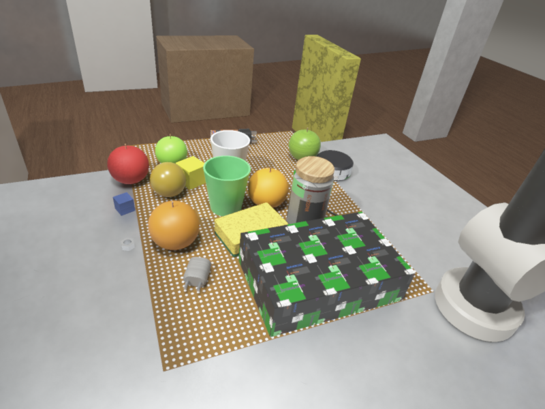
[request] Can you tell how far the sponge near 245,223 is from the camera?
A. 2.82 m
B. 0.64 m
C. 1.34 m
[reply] B. 0.64 m
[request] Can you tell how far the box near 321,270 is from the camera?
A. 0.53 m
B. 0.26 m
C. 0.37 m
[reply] A. 0.53 m
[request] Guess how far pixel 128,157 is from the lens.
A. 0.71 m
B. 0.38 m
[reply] A. 0.71 m
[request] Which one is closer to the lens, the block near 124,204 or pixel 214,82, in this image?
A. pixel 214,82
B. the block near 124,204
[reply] B. the block near 124,204
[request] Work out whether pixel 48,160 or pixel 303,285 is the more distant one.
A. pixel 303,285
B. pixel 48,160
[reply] B. pixel 48,160
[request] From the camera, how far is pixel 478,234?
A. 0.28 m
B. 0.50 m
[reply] B. 0.50 m
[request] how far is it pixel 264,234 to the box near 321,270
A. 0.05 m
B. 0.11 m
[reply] B. 0.11 m
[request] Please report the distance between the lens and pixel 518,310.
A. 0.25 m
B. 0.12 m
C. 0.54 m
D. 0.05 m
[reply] C. 0.54 m
